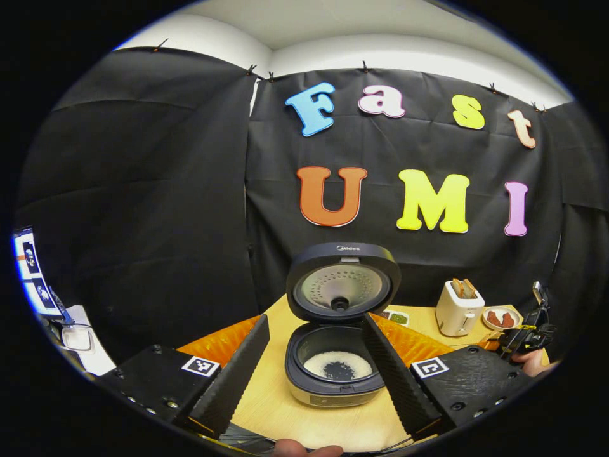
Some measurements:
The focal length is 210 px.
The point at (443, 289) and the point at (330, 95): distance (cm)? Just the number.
109.8
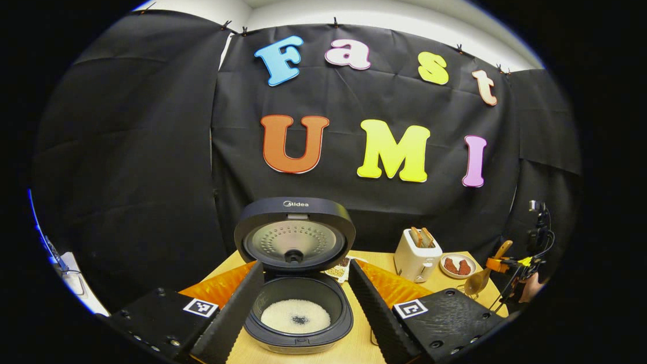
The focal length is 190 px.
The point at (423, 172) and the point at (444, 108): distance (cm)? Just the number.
38.6
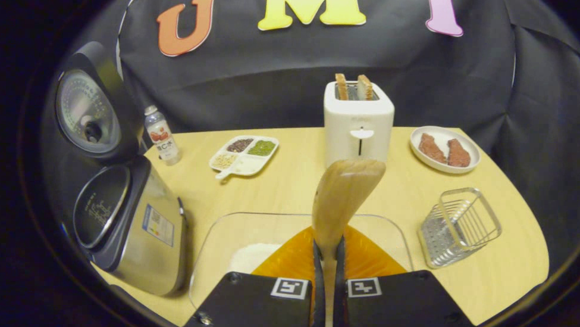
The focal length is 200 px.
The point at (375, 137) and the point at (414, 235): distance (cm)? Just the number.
20.3
